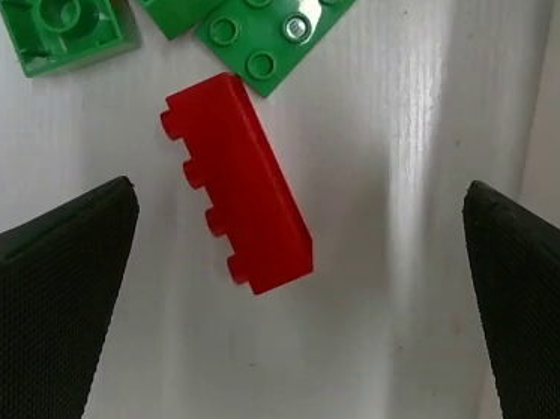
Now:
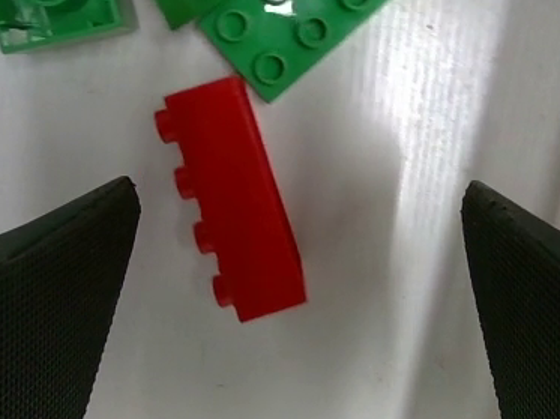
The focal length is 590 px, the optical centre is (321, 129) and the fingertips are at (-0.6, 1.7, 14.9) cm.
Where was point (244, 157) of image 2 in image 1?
[243, 144]
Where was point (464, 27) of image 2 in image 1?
[438, 9]
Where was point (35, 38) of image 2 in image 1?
[52, 60]
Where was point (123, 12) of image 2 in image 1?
[126, 30]
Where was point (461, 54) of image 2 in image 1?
[438, 34]
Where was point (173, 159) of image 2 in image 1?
[181, 154]
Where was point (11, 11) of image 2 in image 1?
[33, 42]
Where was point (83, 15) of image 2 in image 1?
[92, 37]
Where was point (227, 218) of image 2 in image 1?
[234, 202]
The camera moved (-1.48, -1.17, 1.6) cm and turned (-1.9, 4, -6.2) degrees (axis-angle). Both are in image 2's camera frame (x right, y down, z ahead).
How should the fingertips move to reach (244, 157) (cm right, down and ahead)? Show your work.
In image 1: (243, 144)
Lens distortion: small
With the camera's turn undone = (243, 144) rotated by (1.9, -4, 6.2) degrees = (201, 114)
Disparity in x = 201 - 244 = -43 px
Pixels from centre = 201 - 321 = -120 px
Depth = (focal length * move right - pixels from centre * move ahead) / disparity = (590 * (-1.48) - (-120) * 1.6) / (-43) = (-873.2 - (-192)) / (-43) = -681.2 / (-43) = 15.8 cm
Right of the camera = (x - centre x) * depth / focal length = (244 - 321) * 15.8 / 590 = -2.1 cm
Down from the camera = (y - centre y) * depth / focal length = (157 - 129) * 15.8 / 590 = 0.7 cm
From the fingertips = (right, down, depth) - fingertips = (-2.1, 0.7, 15.8) - (-0.6, 1.7, 14.9) = (-1.5, -1.0, 0.9) cm
If I closed now, would that point be between the fingertips? maybe
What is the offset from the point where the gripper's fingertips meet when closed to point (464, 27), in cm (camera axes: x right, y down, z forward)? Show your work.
In image 1: (438, 9)
Lens distortion: small
With the camera's turn undone = (438, 9) rotated by (1.9, -4, 6.2) degrees = (410, 1)
Disparity in x = 410 - 464 = -54 px
Pixels from centre = 410 - 321 = 89 px
Depth = (focal length * move right - pixels from centre * move ahead) / disparity = (590 * (-1.48) - 89 * 1.6) / (-54) = (-873.2 - 142.4) / (-54) = -1015.6 / (-54) = 18.8 cm
Right of the camera = (x - centre x) * depth / focal length = (464 - 321) * 18.8 / 590 = 4.6 cm
Down from the camera = (y - centre y) * depth / focal length = (27 - 129) * 18.8 / 590 = -3.3 cm
From the fingertips = (right, down, depth) - fingertips = (4.6, -3.3, 18.8) - (-0.6, 1.7, 14.9) = (5.2, -5.0, 3.9) cm
If I closed now, would that point be between the fingertips? no
